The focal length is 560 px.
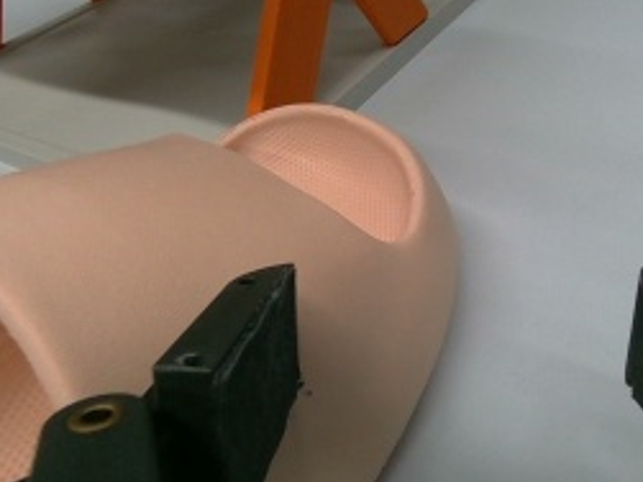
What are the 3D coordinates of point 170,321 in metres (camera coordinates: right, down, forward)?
(-0.025, 0.014, 0.098)

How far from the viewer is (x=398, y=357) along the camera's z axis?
0.133 metres

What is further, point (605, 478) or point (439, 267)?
point (439, 267)

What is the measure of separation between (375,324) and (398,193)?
0.170ft

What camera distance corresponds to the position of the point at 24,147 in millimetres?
279

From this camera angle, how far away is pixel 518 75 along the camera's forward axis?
26.5 cm

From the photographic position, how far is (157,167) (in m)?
0.132

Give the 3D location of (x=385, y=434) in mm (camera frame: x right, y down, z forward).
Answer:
(15, 46, 129)

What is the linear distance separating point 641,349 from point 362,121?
115 mm

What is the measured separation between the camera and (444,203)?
0.168m

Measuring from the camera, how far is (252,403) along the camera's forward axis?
7.5 centimetres

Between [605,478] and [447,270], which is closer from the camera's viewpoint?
[605,478]

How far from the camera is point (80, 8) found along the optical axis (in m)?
0.404

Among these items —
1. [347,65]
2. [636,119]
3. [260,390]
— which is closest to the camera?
[260,390]

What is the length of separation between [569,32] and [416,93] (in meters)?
0.099

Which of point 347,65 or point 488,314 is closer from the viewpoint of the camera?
point 488,314

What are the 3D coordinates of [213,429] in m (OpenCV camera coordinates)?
(-0.012, 0.022, 0.067)

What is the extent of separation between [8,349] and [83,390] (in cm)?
7.4

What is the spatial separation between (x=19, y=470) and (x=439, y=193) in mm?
129

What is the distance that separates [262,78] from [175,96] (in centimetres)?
9.0

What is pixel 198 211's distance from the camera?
0.394 feet

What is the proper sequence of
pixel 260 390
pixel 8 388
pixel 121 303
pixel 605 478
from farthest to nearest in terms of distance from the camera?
pixel 8 388, pixel 605 478, pixel 121 303, pixel 260 390

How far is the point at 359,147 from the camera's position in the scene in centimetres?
18.1
